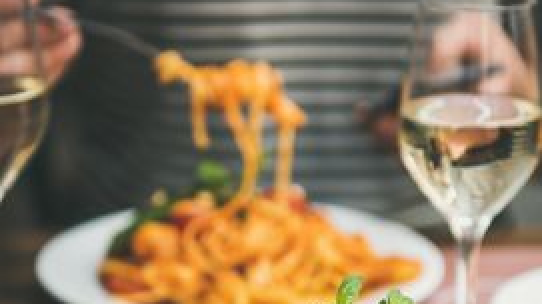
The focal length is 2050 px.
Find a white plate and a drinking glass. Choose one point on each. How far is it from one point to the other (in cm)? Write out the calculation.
White plate: pixel (93, 299), depth ~ 126.2 cm
Drinking glass: pixel (471, 131), depth ~ 114.0 cm
Difference in the image plane ~ 24.1 cm
Depth difference = 126.2 - 114.0 = 12.2 cm
Straight-line distance = sqrt(difference in the image plane**2 + depth difference**2) = sqrt(24.1**2 + 12.2**2) = 27.0 cm
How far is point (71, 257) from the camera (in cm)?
136.5
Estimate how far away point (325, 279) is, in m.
1.32
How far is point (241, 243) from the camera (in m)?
1.33
